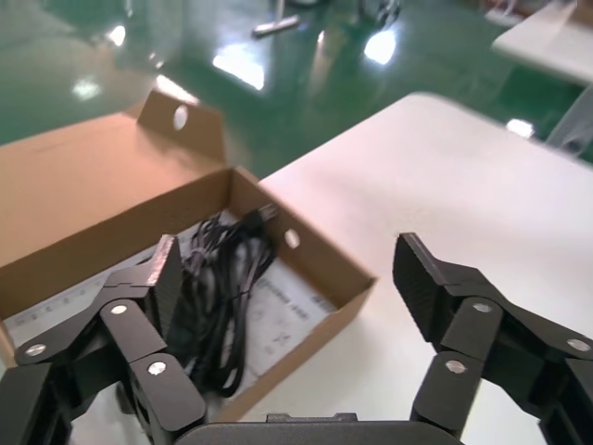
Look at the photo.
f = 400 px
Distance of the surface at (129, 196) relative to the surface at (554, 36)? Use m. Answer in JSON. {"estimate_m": 1.245}
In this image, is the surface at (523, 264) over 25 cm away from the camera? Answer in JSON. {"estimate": true}
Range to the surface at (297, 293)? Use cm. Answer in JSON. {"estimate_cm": 35.0}
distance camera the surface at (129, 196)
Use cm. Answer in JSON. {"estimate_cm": 34.1}
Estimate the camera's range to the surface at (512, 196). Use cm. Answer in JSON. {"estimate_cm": 54.4}
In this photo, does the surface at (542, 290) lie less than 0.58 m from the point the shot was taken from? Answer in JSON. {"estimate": true}
